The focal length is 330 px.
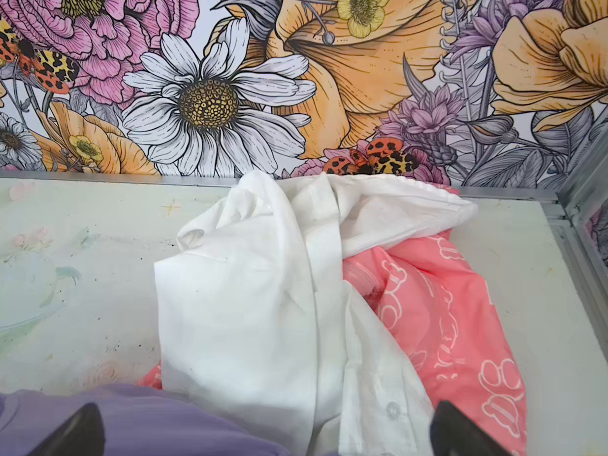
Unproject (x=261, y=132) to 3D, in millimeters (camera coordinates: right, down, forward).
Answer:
(-74, -146, 541)

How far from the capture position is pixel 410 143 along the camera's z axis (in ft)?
1.75

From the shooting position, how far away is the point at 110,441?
0.677 feet

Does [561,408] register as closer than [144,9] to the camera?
Yes

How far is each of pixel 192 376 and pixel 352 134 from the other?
0.40 metres

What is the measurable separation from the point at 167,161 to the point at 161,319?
39.6 centimetres

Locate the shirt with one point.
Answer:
(251, 318)

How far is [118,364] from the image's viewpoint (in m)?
0.39

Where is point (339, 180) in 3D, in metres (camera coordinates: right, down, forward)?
(0.041, -0.055, 0.426)

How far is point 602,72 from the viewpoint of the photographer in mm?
443

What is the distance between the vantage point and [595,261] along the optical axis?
526 mm

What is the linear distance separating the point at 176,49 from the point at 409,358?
46.6 centimetres

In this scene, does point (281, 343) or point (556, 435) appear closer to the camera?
point (281, 343)

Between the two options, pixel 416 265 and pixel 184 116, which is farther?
pixel 184 116

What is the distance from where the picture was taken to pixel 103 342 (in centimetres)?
40.6

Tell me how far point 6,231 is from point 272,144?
49.3 cm

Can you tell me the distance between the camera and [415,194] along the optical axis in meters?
0.43

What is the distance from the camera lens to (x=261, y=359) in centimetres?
26.5
